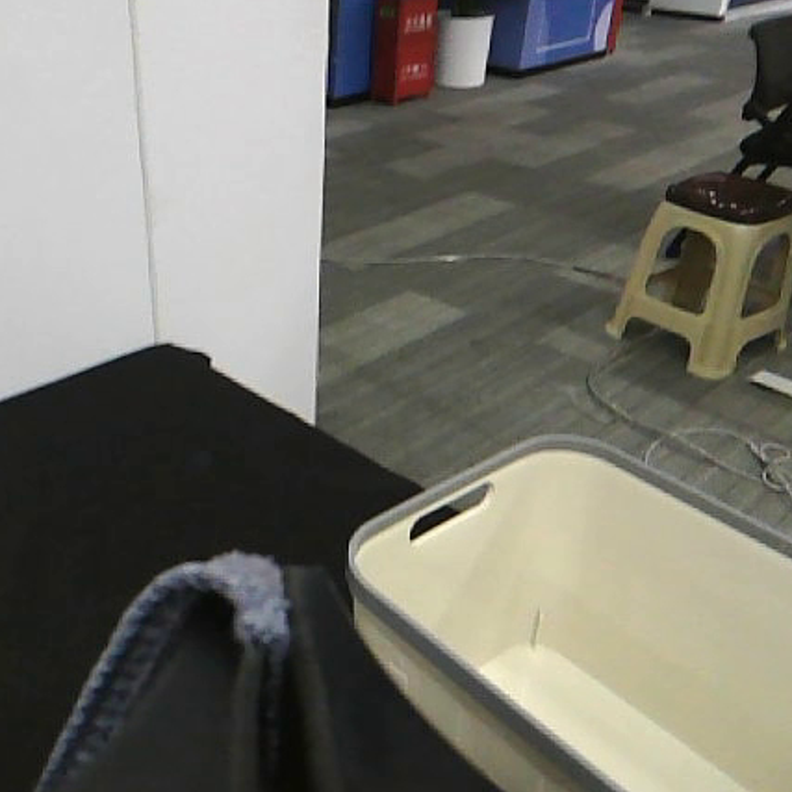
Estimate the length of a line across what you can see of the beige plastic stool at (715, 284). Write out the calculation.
Actual size ≈ 52.1 cm
Edges: (688, 353), (758, 180)
Size in the image = √((758 - 688)² + (353 - 180)²) = 187 px
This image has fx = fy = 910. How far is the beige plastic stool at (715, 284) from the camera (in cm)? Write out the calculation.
Depth = focal length × actual size / size in the image = 910 × 52.1 / 187 = 253.5 cm
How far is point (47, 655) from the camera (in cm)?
78.0
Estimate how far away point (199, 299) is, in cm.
133.7
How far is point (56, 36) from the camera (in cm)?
101.7
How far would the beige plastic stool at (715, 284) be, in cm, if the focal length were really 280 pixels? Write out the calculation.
Depth = focal length × actual size / size in the image = 280 × 52.1 / 187 = 78.0 cm
